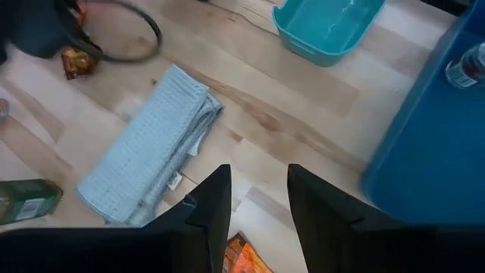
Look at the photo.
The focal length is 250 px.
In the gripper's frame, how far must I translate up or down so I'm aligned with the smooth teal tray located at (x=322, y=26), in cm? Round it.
8cm up
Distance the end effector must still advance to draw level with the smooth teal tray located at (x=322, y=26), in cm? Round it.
26cm
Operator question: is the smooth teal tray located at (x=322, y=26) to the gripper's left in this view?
no
